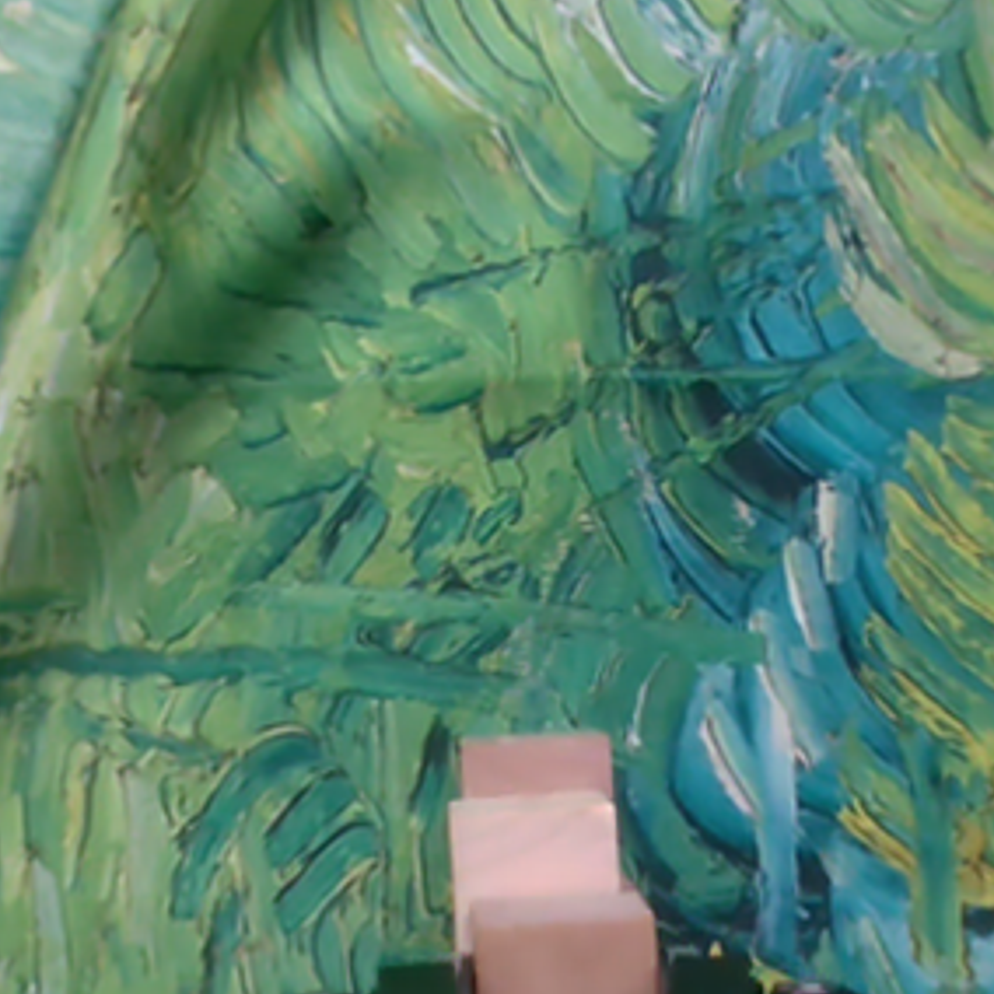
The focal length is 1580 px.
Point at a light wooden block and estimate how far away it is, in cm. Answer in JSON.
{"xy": [516, 764], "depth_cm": 31.4}
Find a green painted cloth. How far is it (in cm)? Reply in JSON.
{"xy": [827, 355], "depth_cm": 35.6}
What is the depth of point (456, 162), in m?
0.350
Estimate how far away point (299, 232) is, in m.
0.342
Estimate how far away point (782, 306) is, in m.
0.356
